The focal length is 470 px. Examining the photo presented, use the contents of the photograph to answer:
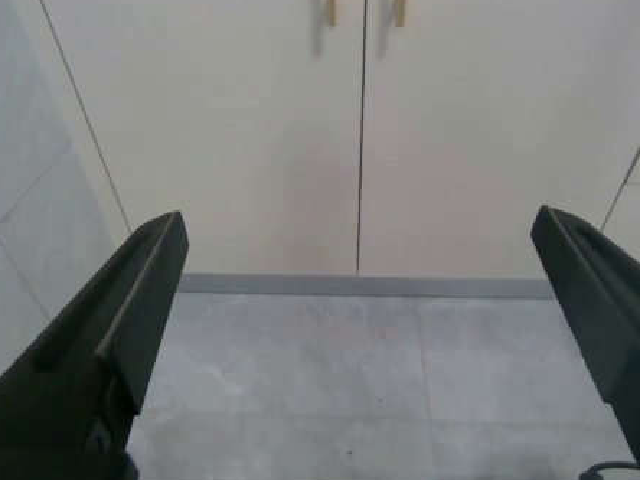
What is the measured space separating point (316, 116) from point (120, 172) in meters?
0.328

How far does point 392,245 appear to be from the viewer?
840 millimetres

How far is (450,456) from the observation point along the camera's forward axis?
763 mm

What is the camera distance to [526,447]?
2.531 ft

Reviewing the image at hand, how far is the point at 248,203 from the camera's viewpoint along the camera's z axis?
0.783 meters

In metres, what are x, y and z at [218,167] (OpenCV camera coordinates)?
(-0.159, -0.113, 0.737)

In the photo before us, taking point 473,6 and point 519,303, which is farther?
point 519,303

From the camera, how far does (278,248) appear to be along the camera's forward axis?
85.4 cm

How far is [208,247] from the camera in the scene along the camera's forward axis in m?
0.854

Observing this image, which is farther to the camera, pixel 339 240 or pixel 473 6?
pixel 339 240

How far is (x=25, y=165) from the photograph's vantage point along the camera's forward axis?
601 mm

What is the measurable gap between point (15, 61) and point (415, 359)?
0.781 metres

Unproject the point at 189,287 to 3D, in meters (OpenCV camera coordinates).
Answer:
(-0.277, 0.100, 0.997)

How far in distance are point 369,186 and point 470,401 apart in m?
0.427

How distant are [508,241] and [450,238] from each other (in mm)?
103

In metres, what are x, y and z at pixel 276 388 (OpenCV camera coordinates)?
(-0.080, 0.269, 0.850)

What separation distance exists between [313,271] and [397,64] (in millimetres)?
417

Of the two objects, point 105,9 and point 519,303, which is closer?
point 105,9

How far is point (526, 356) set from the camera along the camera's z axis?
0.891 metres

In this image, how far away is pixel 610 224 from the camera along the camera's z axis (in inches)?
30.88

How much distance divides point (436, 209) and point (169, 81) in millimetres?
453
